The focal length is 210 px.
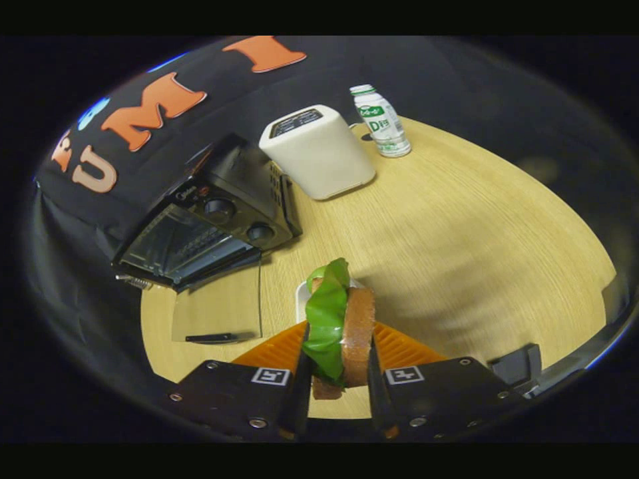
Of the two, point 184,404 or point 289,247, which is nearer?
point 184,404

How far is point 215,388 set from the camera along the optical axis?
0.054 metres

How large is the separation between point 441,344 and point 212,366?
0.689ft

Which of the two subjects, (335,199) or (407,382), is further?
(335,199)

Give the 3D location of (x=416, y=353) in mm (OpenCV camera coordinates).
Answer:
(55, 59, 85)

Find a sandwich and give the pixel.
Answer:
[339,326]

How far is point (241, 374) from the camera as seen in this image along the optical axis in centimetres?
6.8

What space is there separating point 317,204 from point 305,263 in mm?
96

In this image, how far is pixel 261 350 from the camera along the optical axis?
0.315 ft

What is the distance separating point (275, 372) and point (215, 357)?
0.282m

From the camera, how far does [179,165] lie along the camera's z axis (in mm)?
486

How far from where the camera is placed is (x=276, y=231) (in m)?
0.269

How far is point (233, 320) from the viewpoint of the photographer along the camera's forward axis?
284mm

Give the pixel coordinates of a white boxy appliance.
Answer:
(318, 152)

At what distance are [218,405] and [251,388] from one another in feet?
0.055

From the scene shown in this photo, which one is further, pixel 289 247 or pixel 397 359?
pixel 289 247

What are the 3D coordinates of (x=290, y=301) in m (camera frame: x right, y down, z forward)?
(-0.037, 0.079, 0.261)

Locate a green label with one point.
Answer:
[381,123]

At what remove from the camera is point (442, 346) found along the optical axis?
0.157 m

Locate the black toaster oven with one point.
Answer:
(207, 219)

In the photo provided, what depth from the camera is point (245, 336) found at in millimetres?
259

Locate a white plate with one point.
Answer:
(301, 299)

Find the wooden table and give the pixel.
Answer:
[472,233]
